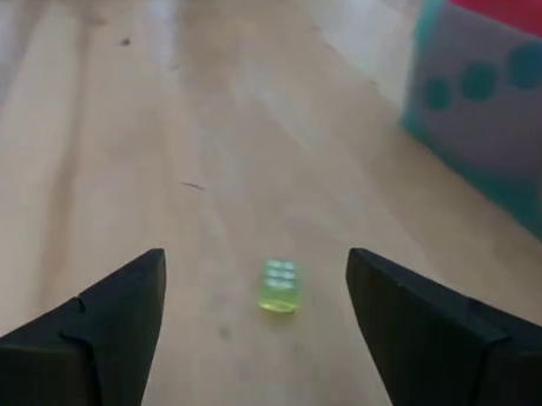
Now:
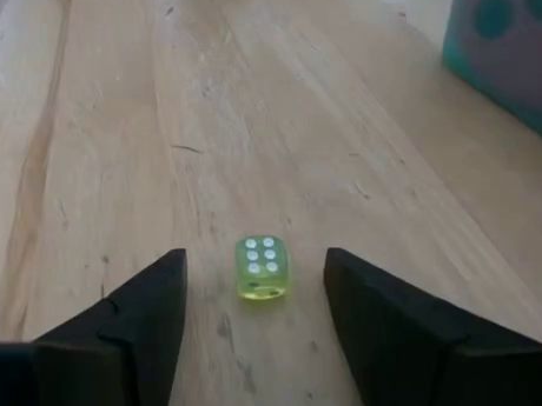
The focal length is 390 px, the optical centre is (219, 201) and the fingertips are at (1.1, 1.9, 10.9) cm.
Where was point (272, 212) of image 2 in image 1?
[263, 241]
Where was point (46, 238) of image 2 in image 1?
[75, 255]
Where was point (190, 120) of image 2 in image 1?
[194, 162]
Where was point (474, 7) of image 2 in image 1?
[424, 85]
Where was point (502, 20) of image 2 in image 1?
[445, 97]
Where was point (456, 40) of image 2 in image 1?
[413, 110]
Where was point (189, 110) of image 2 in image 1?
[193, 154]
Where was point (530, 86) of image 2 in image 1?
[469, 150]
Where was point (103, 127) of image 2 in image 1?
[120, 164]
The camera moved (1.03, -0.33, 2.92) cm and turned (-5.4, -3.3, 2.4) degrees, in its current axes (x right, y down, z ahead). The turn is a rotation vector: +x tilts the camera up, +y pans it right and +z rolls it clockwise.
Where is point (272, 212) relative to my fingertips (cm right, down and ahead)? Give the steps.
In image 1: (263, 241)
Lens distortion: small
Corrected for the turn = (263, 241) rotated by (5.4, 3.3, -2.4) degrees = (287, 202)
Shift in x = 287 - 272 = 15 px
Pixels from centre = 287 - 219 = 68 px
Depth = (focal length * move right - pixels from centre * move ahead) / shift = (390 * 1.03 - 68 * 2.92) / 15 = (401.7 - 198.56) / 15 = 203.14 / 15 = 13.5 cm
Right of the camera = (x - centre x) * depth / focal length = (272 - 219) * 13.5 / 390 = 1.8 cm
Down from the camera = (y - centre y) * depth / focal length = (212 - 201) * 13.5 / 390 = 0.4 cm
Offset = (right, down, depth) - fingertips = (1.8, 0.4, 13.5) - (1.1, 1.9, 10.9) = (0.7, -1.5, 2.6) cm
Is that point where the fingertips would close? no
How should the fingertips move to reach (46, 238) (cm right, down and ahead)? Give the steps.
In image 1: (75, 255)
Lens distortion: small
Corrected for the turn = (75, 255) rotated by (5.4, 3.3, -2.4) degrees = (103, 223)
Shift in x = 103 - 46 = 57 px
Pixels from centre = 103 - 219 = -116 px
Depth = (focal length * move right - pixels from centre * move ahead) / shift = (390 * 1.03 - (-116) * 2.92) / 57 = (401.7 - (-338.72)) / 57 = 740.42 / 57 = 13.0 cm
Right of the camera = (x - centre x) * depth / focal length = (46 - 219) * 13.0 / 390 = -5.8 cm
Down from the camera = (y - centre y) * depth / focal length = (238 - 201) * 13.0 / 390 = 1.2 cm
Offset = (right, down, depth) - fingertips = (-5.8, 1.2, 13.0) - (1.1, 1.9, 10.9) = (-6.9, -0.7, 2.1) cm
Is that point where the fingertips would close? no
